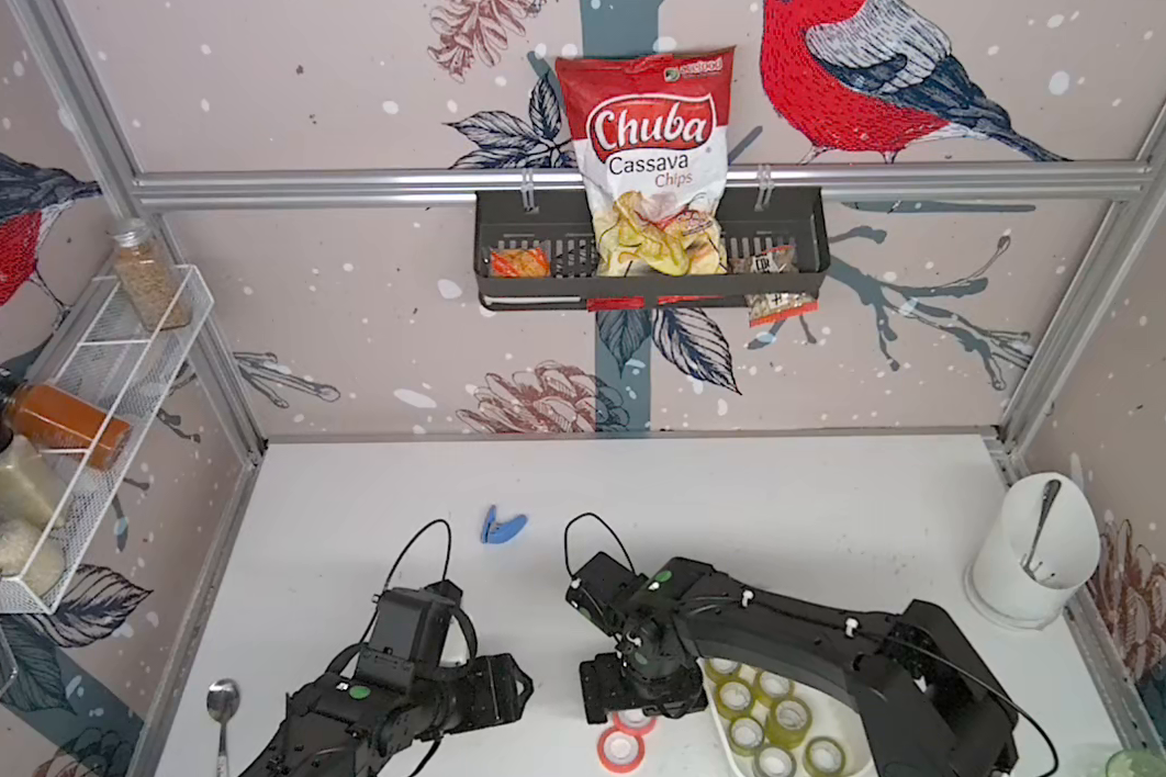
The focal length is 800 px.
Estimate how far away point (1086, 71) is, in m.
0.880
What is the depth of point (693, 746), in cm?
90.9
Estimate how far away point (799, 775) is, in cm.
88.8
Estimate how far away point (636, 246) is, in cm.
88.1
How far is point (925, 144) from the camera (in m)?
0.942
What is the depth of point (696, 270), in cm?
89.5
